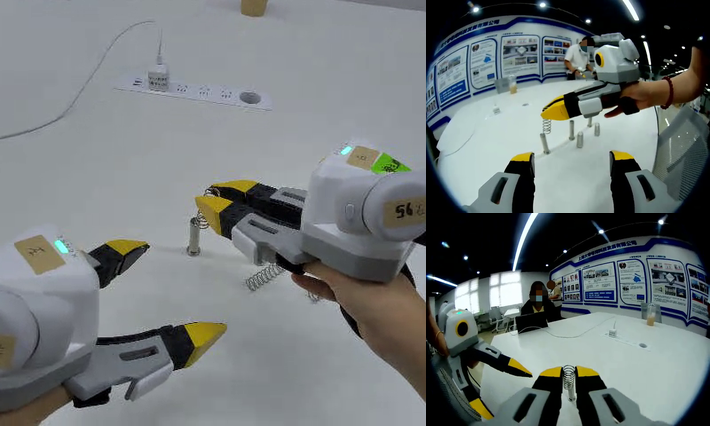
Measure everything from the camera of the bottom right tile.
farther from camera: the point at (607, 289) than the point at (530, 391)? Answer yes or no. Answer: Yes
Is the point at (626, 363) less than 0.1 metres away from where the picture was taken? Answer yes or no. Answer: No
How far back from the lens is the point at (494, 358)? Reply in plain English. Answer: From the lens, the point at (494, 358) is about 0.114 metres away.
Verify: the point at (601, 266) has smaller depth from the camera than the point at (519, 293). Answer yes or no. Answer: Yes
Where along the depth axis is the point at (608, 347), counting from the camera? Reply in plain English. Answer: From where the picture was taken, the point at (608, 347) is about 0.352 metres away.
